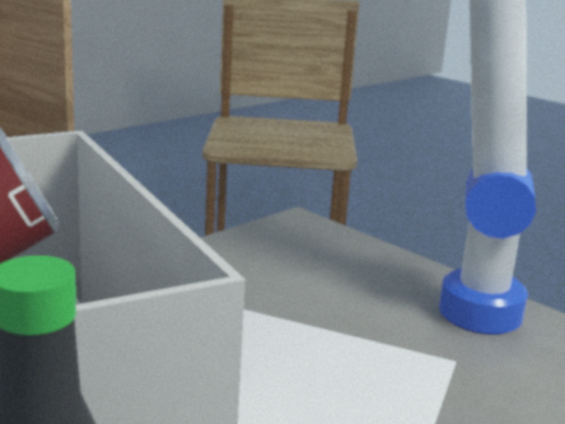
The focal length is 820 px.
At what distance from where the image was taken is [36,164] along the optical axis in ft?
2.175

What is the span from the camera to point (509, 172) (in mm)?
710

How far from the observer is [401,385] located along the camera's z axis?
26.06 inches

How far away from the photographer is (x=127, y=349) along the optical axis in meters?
0.418

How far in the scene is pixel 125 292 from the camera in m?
0.610

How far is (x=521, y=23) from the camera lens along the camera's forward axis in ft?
2.212

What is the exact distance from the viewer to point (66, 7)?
1.252 meters

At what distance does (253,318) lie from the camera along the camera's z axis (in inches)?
29.29

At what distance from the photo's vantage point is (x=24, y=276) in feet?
0.957
